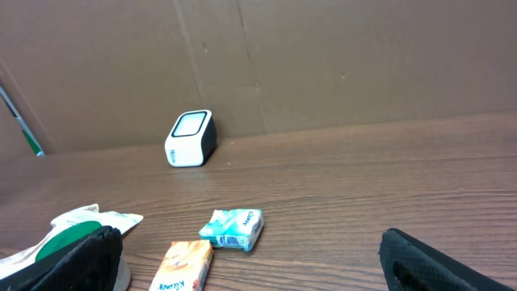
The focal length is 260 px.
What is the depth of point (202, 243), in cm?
32.0
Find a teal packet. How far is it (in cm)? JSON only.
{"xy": [232, 229], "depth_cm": 32.4}
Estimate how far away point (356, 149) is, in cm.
49.5
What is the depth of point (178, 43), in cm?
60.4
